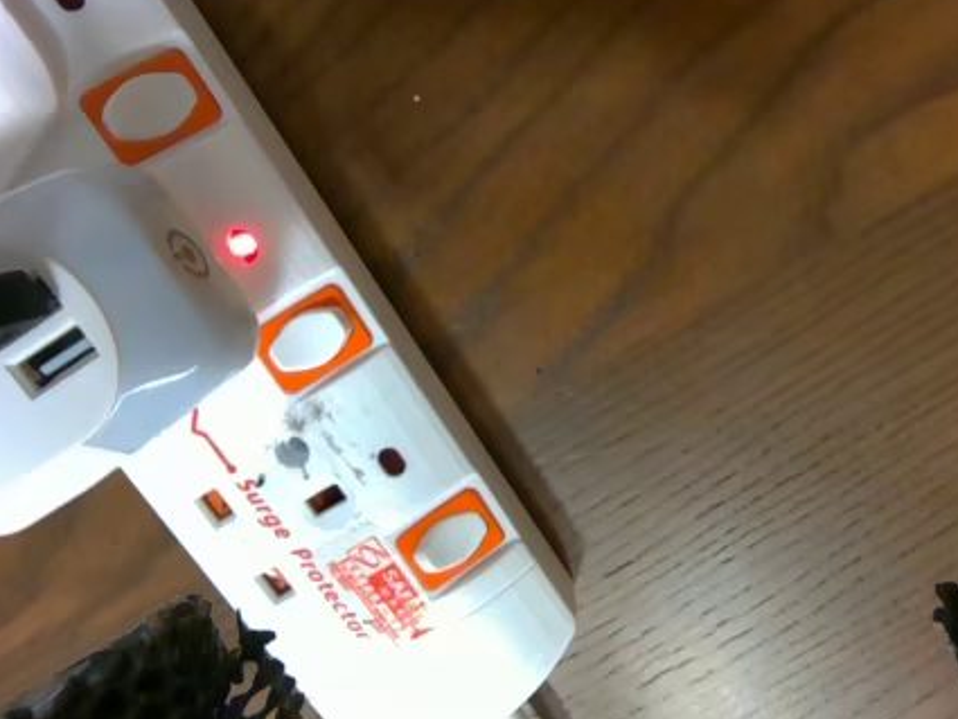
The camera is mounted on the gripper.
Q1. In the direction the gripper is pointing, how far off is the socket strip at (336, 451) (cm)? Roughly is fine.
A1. The socket strip at (336, 451) is 6 cm ahead.

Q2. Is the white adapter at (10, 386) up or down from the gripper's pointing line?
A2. Shift up.

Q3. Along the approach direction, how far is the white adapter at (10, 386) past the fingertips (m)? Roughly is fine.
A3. Approximately 0.03 m.

